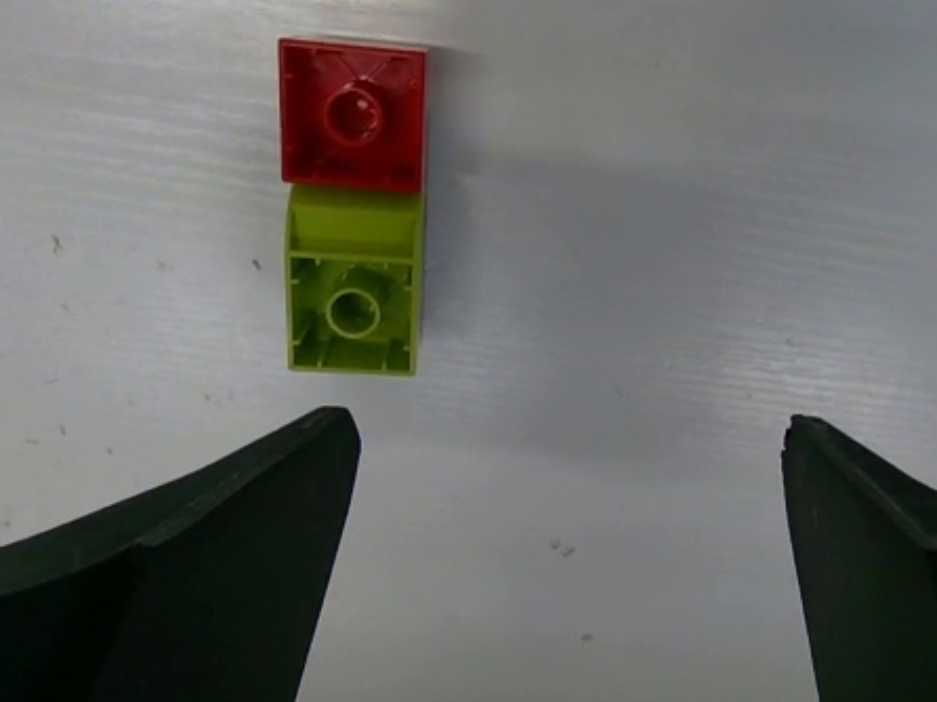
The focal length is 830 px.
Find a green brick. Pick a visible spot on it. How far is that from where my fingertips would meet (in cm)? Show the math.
Where the fingertips would meet: at (558, 430), depth ≈ 14.9 cm
Green brick: at (351, 240), depth ≈ 19.9 cm
Ahead = object depth - fingertip depth = 19.9 - 14.9 = 5.0 cm
Right of the fingertips ≈ -5.2 cm
Down from the fingertips ≈ -4.0 cm
Total distance = sqrt(ahead^2 + right^2 + down^2) = sqrt(5.0^2 + (-5.2)^2 + (-4.0)^2) = 8.2 cm
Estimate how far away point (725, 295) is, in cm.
24.8
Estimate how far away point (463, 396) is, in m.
0.251
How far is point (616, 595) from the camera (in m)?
0.287
